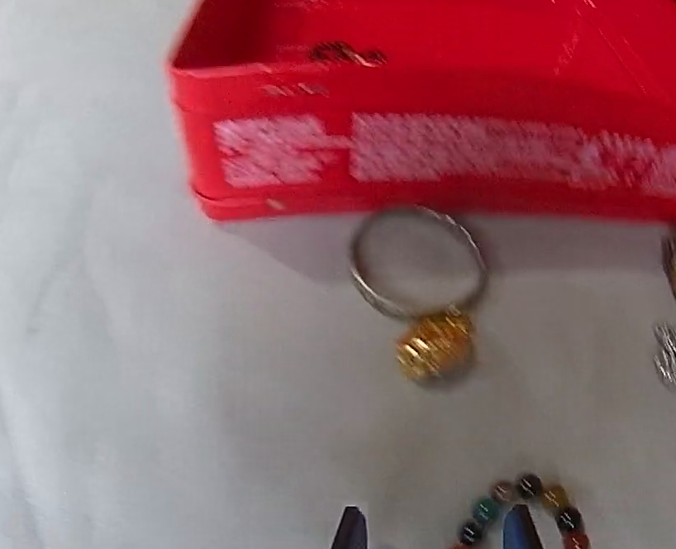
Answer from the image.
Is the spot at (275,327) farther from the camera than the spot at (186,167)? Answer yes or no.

No

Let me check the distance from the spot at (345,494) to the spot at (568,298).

10.8 centimetres

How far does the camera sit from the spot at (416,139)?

16.5 centimetres

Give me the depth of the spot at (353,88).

14.7 centimetres

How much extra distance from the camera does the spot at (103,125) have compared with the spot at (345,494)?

9.9 centimetres

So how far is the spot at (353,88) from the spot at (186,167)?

9.3 centimetres

